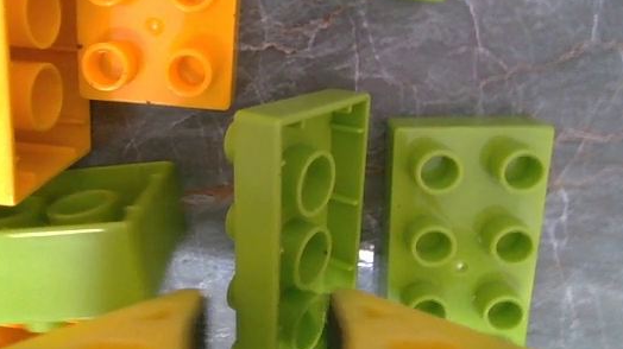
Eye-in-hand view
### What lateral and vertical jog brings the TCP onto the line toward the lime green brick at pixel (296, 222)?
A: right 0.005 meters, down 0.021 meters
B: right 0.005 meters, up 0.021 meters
B

